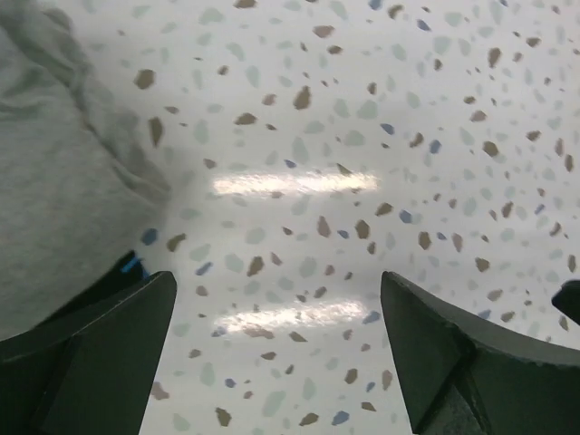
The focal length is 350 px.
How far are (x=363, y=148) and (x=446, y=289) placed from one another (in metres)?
0.174

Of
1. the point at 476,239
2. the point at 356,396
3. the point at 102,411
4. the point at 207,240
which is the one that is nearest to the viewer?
the point at 102,411

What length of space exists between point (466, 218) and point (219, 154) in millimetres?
266

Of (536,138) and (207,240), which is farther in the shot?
(536,138)

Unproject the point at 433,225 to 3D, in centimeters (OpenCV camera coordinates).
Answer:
(14.4, 0.5, 37.0)

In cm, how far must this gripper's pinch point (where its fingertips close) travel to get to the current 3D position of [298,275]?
18.8

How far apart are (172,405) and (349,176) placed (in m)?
0.264

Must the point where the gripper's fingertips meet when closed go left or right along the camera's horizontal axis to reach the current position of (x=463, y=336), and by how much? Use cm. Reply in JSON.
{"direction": "right", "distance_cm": 4.7}

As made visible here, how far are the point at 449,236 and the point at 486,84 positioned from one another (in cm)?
17.3

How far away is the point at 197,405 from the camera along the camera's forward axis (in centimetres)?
31.2

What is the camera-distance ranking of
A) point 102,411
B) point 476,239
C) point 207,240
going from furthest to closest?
1. point 476,239
2. point 207,240
3. point 102,411

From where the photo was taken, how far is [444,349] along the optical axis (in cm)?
8.7

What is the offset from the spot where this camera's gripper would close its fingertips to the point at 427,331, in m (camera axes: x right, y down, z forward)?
(0.045, 0.007, -0.050)

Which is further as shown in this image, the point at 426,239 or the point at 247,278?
the point at 426,239

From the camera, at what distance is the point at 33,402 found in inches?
2.64

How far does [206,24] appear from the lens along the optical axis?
1.026ft

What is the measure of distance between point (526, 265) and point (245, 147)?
0.341 m

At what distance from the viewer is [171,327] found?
307 millimetres

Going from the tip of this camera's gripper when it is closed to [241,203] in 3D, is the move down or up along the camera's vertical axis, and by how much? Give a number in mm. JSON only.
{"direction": "up", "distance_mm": 40}

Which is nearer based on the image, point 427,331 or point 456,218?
point 427,331

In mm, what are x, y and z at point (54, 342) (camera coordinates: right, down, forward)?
(-52, 26, 75)

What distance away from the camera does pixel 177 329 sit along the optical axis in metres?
0.308

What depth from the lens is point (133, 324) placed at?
109mm

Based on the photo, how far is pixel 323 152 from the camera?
34.0 centimetres

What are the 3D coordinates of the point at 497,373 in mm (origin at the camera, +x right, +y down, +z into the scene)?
(38, 29, 65)

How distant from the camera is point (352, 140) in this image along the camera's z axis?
0.347 meters
